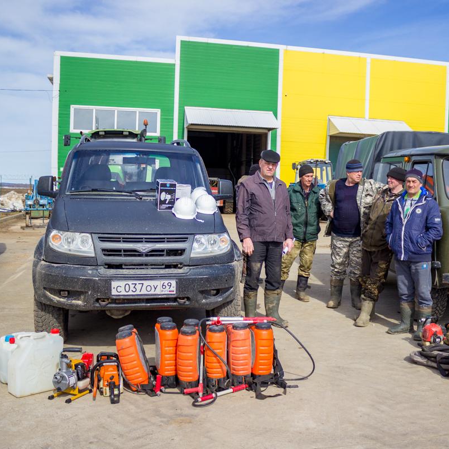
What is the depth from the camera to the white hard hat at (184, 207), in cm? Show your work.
Edges: (172, 209), (196, 209)
True size parallel to the image plane ~ 23.1 cm
Apparent size = 196 - 172 = 24 px
Focal length ~ 570 px
Distance from the camera = focal length * true size / apparent size = 570 * 23.1 / 24 = 548.6 cm
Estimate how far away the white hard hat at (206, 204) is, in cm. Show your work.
Edges: (195, 204), (216, 204)
True size parallel to the image plane ~ 20.9 cm
Apparent size = 216 - 195 = 21 px
Distance from the camera = focal length * true size / apparent size = 570 * 20.9 / 21 = 567.3 cm
